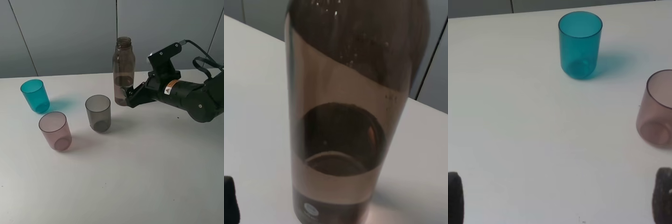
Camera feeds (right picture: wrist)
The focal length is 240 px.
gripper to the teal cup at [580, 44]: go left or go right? Right.
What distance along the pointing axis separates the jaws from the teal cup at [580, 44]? 32.8cm.
